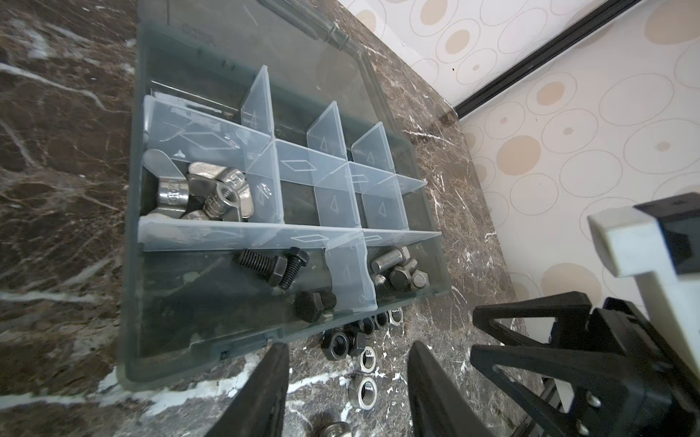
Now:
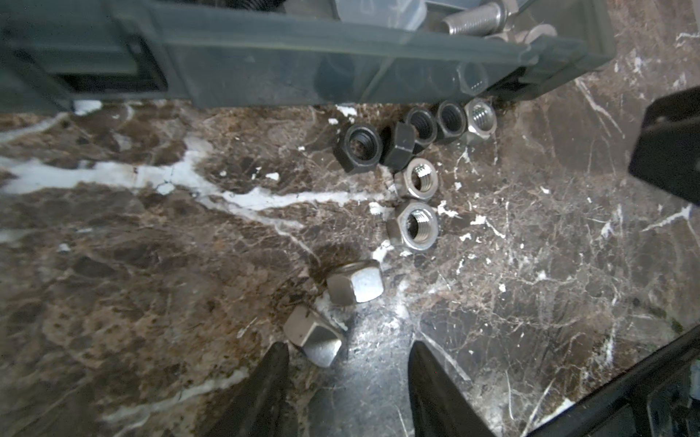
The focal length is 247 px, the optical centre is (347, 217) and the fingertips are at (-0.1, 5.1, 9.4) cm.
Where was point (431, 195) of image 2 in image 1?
[373, 369]
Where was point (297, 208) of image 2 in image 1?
[301, 391]
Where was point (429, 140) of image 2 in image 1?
[371, 333]
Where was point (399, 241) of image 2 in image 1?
[355, 404]
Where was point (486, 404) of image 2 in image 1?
out of view
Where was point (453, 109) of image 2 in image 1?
[383, 313]
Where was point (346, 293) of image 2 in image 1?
out of view
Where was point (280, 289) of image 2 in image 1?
out of view
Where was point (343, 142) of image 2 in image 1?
[330, 346]
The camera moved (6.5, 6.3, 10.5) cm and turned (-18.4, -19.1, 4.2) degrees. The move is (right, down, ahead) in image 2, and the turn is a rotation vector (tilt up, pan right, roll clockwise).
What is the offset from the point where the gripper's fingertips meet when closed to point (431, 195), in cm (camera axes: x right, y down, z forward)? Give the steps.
Match in image 1: (373, 369)
Lens distortion: small, but non-square pixels can throw off triangulation
Depth by eye: about 13.4 cm
Right of the camera = (x - centre x) * depth / focal length = (431 - 347) * 13.4 / 247 = 4.6 cm
Down from the camera = (y - centre y) * depth / focal length = (195 - 217) * 13.4 / 247 = -1.2 cm
From the fingertips = (right, down, depth) - fingertips = (4.6, -1.2, 13.4) - (-0.1, 5.1, 9.4) = (4.7, -6.3, 4.0) cm
Between the fingers? no
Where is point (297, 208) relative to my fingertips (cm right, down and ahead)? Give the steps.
Match in image 1: (301, 391)
Lens distortion: small
Without the rotation = (301, 391) rotated by (18.4, 19.1, -4.2) degrees = (394, 291)
Shift in x = 394 - 297 = 97 px
Pixels from centre = 394 - 347 = 47 px
Depth = (focal length * move right - pixels from centre * move ahead) / shift = (247 * 6.5 - 47 * 10.5) / 97 = (1605.5 - 493.5) / 97 = 1112 / 97 = 11.5 cm
Right of the camera = (x - centre x) * depth / focal length = (297 - 347) * 11.5 / 247 = -2.3 cm
Down from the camera = (y - centre y) * depth / focal length = (208 - 217) * 11.5 / 247 = -0.4 cm
From the fingertips = (right, down, depth) - fingertips = (-2.3, -0.4, 11.5) - (-0.1, 5.1, 9.4) = (-2.2, -5.5, 2.1) cm
Between the fingers? no
